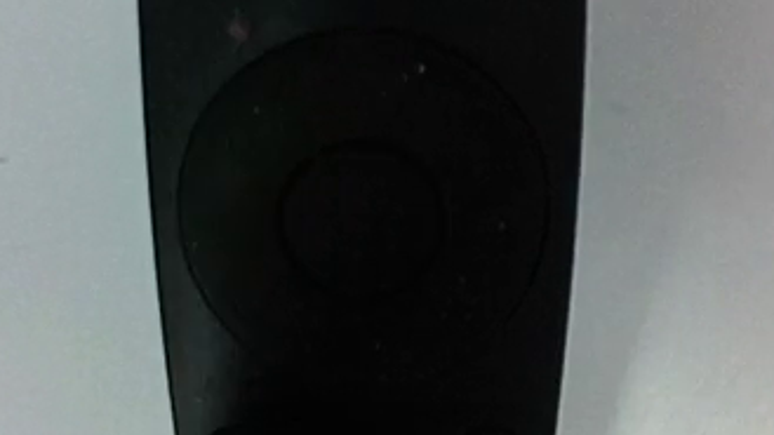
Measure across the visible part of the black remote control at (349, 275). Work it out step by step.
True size ≈ 3.7 cm
Edge pixels: (158, 275), (570, 275)
Size in the image = 570 - 158 = 412 px
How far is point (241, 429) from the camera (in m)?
0.07
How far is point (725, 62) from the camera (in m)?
0.14
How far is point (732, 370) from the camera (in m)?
0.15
